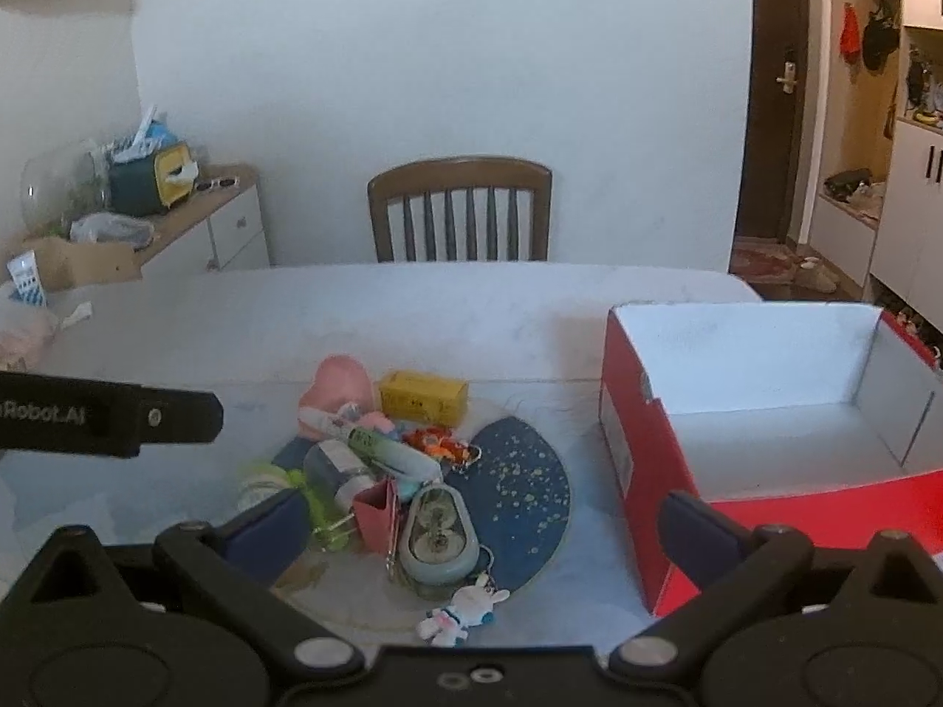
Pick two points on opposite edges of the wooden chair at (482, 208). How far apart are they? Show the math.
True span ≈ 45.8 cm
Opposite edges: (368, 209), (551, 208)
Span in pixels = √((551 - 368)² + (209 - 208)²) = 183 px
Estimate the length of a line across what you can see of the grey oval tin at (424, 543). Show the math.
True span ≈ 5.5 cm
Opposite edges: (396, 553), (473, 526)
Span in pixels = √((473 - 396)² + (553 - 526)²) = 82 px
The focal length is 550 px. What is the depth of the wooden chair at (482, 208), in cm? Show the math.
Distance from the camera = focal length × true span / span in pixels = 550 × 45.8 / 183 = 137.7 cm
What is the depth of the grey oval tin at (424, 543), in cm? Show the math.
Distance from the camera = focal length × true span / span in pixels = 550 × 5.5 / 82 = 36.9 cm
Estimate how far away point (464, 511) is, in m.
0.373
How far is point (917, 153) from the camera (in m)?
1.736
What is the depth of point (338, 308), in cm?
68.2
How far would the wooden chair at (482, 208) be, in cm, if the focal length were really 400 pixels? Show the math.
Distance from the camera = focal length × true span / span in pixels = 400 × 45.8 / 183 = 100.1 cm
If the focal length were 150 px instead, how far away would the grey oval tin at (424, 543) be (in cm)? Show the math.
Distance from the camera = focal length × true span / span in pixels = 150 × 5.5 / 82 = 10.1 cm
